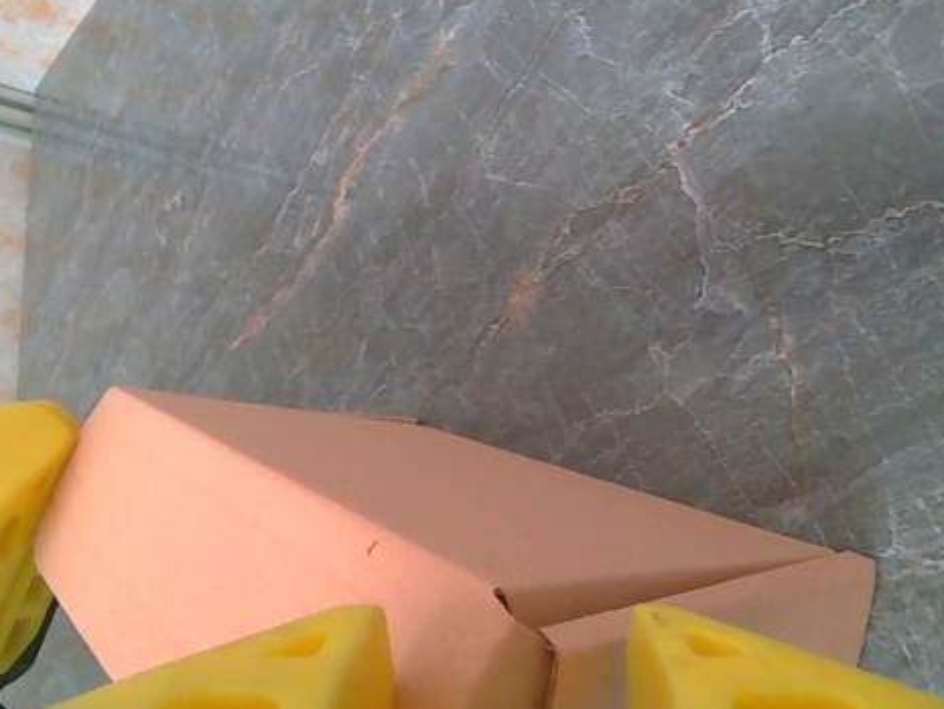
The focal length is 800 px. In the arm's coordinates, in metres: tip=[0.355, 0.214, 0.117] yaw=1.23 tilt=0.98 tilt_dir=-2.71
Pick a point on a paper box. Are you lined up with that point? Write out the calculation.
Paper box: pixel (208, 523)
Going straight down, the gripper lands at: (510, 641)
Offset right in the picture ≈ -0.067 m
Offset up in the picture ≈ 0.011 m
Picture right, in the arm's axes = (cos(yaw), sin(yaw)) = (cos(1.23), sin(1.23)) = (0.334, 0.942)
Picture up, in the arm's axes = (-sin(yaw), cos(yaw)) = (-0.942, 0.334)
Move = offset right × picture right + offset up × picture up = -0.067 × (0.334, 0.942) + 0.011 × (-0.942, 0.334) = (-0.033, -0.059) m
Goal = tip + move = (0.355, 0.214) + (-0.033, -0.059) = (0.322, 0.155) m
Length of the move = √((-0.033)² + (-0.059)²) = 0.068 m
Lined up (within 0.02 m)? 0.068 ≥ 0.02, so no
